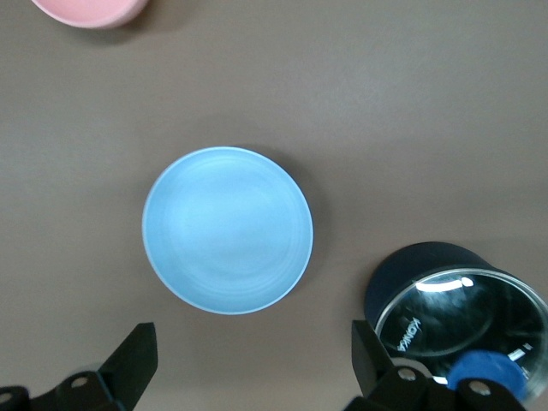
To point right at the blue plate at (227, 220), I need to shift 4.6 cm left and 1.5 cm up.
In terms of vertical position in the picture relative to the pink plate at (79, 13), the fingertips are further down.
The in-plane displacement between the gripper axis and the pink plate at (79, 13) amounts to 19.2 cm left and 23.9 cm up.
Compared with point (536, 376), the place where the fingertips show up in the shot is higher.
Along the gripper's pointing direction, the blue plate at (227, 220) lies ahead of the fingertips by 24.3 cm.
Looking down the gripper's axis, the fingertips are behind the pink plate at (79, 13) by 20.9 cm.
